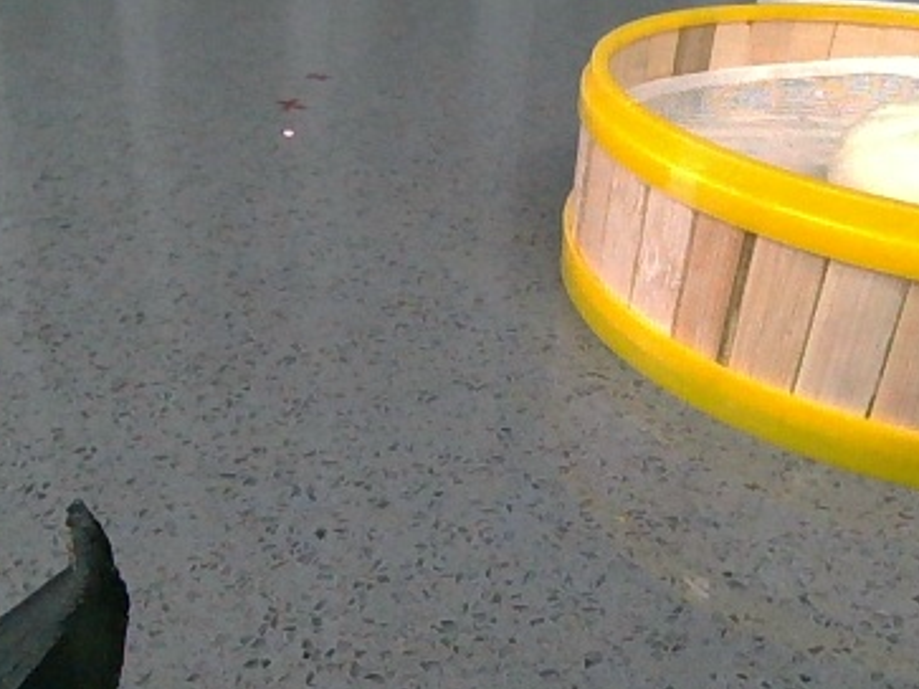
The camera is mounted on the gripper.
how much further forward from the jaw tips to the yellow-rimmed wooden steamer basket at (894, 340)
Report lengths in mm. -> 122
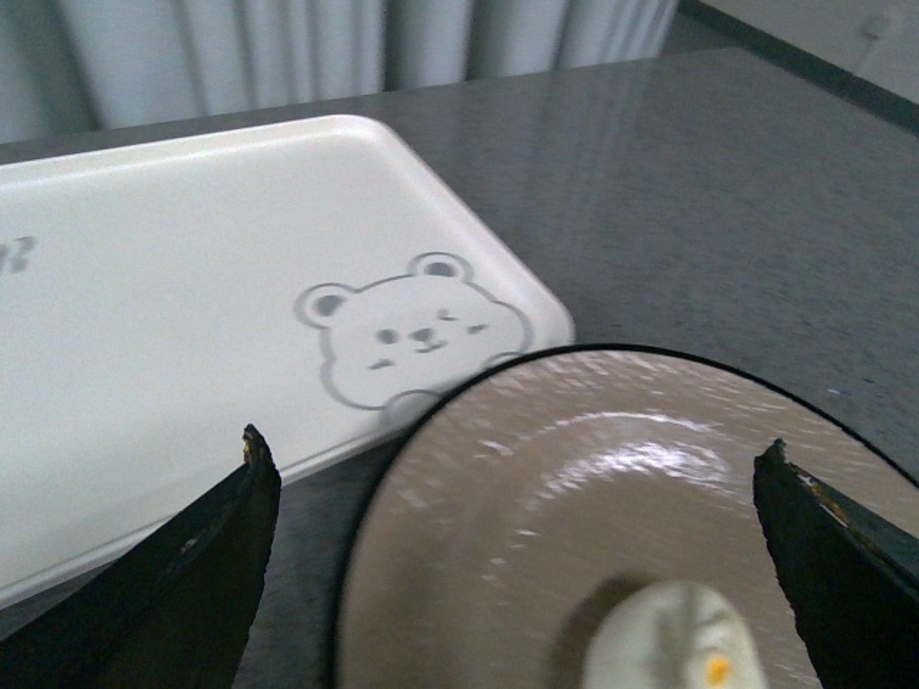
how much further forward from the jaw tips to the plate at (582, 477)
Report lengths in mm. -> 87
